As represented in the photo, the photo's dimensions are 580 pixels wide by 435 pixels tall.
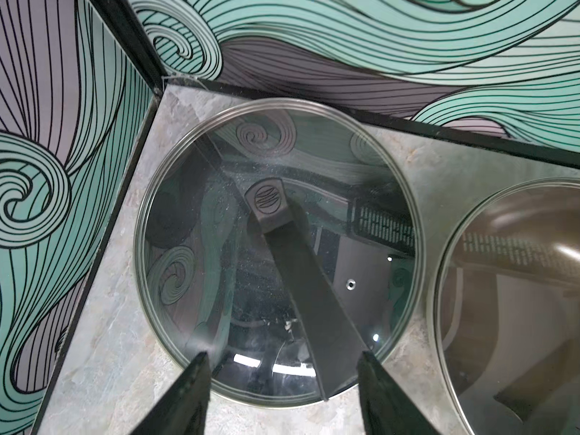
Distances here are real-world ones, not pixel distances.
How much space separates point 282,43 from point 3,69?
0.315 m

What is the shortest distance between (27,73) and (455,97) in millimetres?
542

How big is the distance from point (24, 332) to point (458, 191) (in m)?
0.621

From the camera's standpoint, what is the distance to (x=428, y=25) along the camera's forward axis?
29.8 centimetres

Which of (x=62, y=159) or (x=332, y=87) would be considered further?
(x=332, y=87)

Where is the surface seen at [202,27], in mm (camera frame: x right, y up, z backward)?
(-130, 263, -361)

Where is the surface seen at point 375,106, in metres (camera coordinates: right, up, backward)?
(0.143, 0.174, -0.416)

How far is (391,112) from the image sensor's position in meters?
0.420

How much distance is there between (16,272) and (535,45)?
65.4cm

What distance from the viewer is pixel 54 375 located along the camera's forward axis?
31.2 centimetres

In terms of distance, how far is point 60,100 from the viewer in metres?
0.296

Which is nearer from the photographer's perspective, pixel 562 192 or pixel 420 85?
pixel 562 192

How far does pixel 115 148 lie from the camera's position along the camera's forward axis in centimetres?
39.0

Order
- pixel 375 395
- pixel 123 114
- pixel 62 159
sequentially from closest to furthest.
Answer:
pixel 375 395, pixel 62 159, pixel 123 114

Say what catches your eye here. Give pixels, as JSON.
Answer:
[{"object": "pot lid", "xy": [204, 245]}, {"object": "black lid handle", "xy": [298, 271]}]

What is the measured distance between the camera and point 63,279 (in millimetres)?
338

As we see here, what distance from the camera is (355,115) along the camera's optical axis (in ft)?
1.378

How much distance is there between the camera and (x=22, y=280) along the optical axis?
0.285 meters
